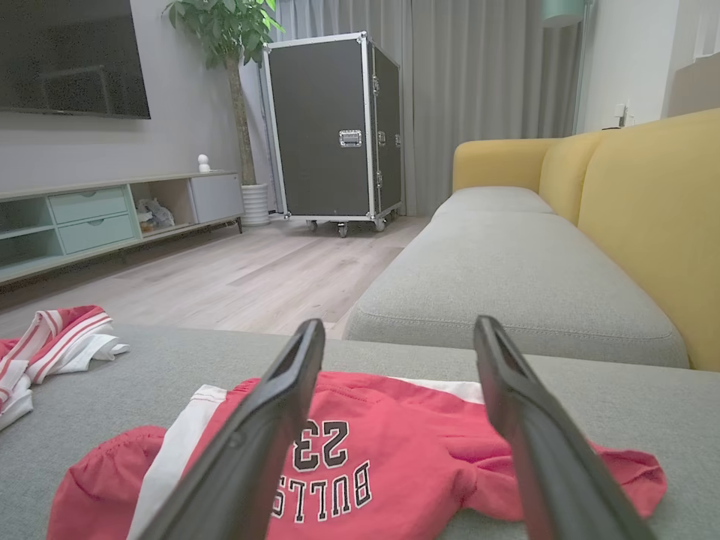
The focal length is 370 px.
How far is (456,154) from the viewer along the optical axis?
105.24 inches

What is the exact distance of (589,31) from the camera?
8.636ft

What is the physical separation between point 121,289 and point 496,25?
3302 mm

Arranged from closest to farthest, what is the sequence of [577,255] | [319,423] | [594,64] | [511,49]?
[319,423]
[577,255]
[594,64]
[511,49]

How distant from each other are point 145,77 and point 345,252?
181.6 centimetres

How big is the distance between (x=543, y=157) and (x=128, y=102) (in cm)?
265.9

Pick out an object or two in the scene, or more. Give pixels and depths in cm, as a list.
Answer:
- shorts (394, 449): 21.9 cm

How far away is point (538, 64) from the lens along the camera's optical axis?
3.010 m

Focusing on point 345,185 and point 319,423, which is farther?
point 345,185

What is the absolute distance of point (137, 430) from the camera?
0.231 meters

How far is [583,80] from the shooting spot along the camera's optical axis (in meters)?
2.737

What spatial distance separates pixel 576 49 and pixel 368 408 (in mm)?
3669

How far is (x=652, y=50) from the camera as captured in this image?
1.493 m

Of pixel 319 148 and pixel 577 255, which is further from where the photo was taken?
pixel 319 148

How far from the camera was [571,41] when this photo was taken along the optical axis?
2899mm

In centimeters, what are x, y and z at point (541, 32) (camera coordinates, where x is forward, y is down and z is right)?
(295.1, -190.9, 145.8)

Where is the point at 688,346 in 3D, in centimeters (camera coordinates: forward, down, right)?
(52.5, 11.9, 52.2)

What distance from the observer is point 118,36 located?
2.398 m
